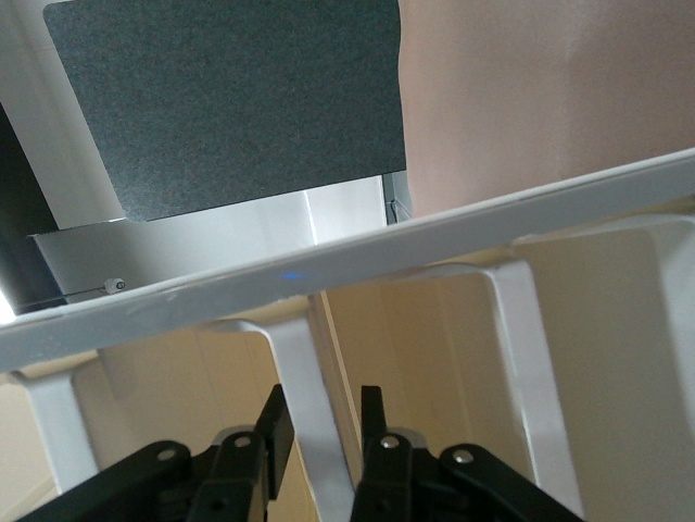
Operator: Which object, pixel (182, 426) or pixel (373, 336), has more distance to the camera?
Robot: Pixel (373, 336) is farther.
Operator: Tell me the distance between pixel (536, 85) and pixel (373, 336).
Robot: Straight line: 18.4 centimeters.
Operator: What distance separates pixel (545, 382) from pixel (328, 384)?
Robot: The distance is about 6.5 centimeters.
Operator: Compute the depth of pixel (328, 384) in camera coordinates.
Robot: Roughly 11.9 centimeters from the viewpoint.
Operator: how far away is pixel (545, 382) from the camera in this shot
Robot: That's 12.5 centimeters.
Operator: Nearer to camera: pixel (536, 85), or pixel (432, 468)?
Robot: Pixel (432, 468), by the look of it.
